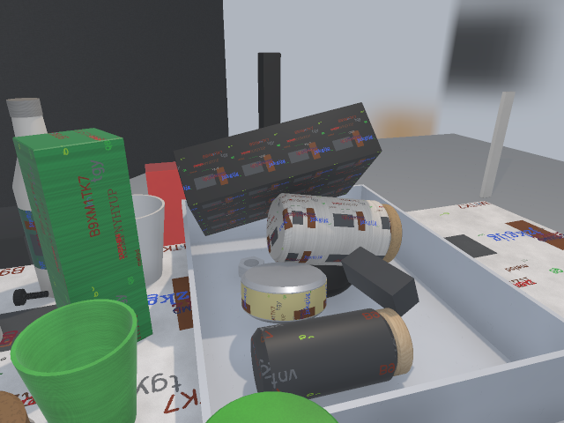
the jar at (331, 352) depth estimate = 0.304 meters.
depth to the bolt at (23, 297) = 0.446 meters.
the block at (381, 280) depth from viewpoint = 0.353 meters.
